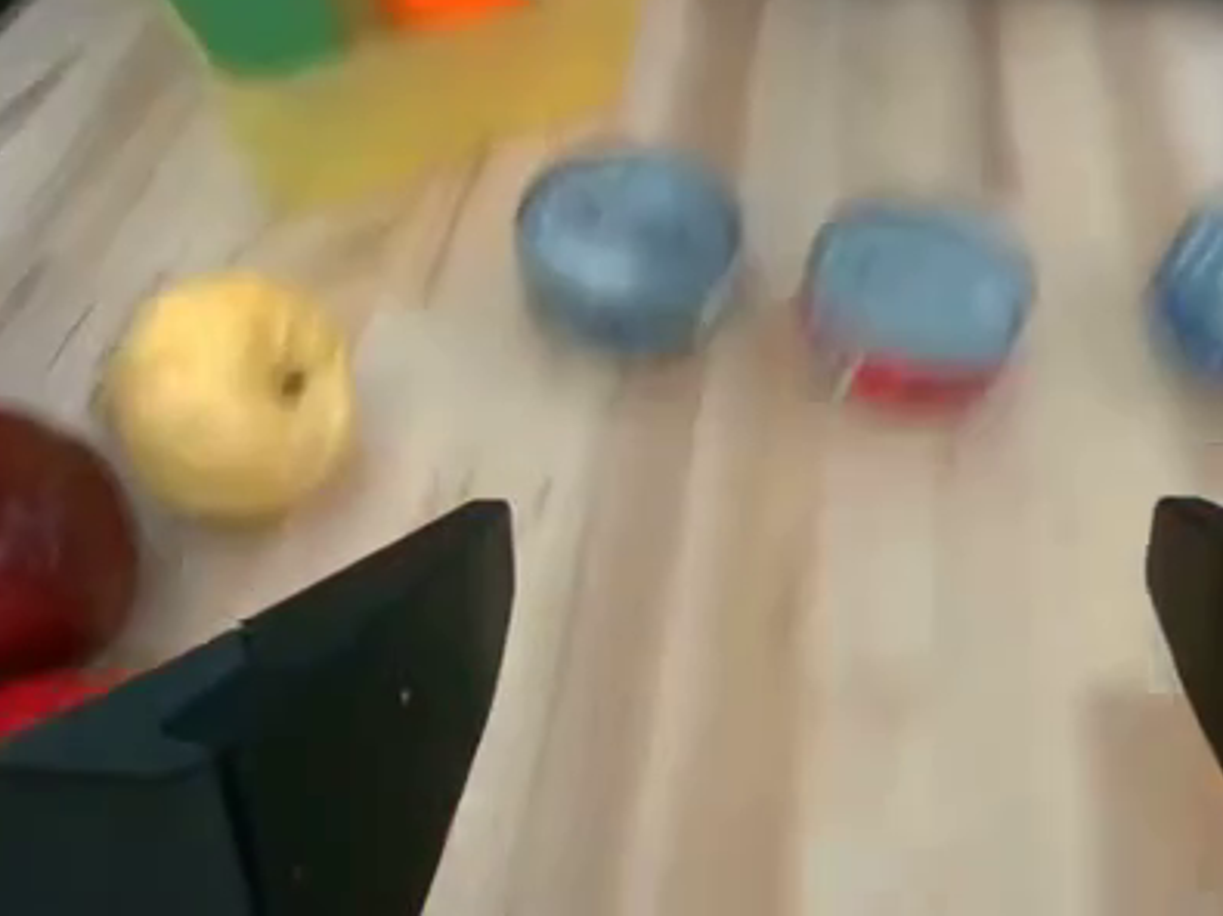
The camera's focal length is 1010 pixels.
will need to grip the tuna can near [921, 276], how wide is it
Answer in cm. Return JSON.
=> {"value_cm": 8.6}
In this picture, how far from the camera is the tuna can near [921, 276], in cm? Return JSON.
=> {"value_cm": 38.7}
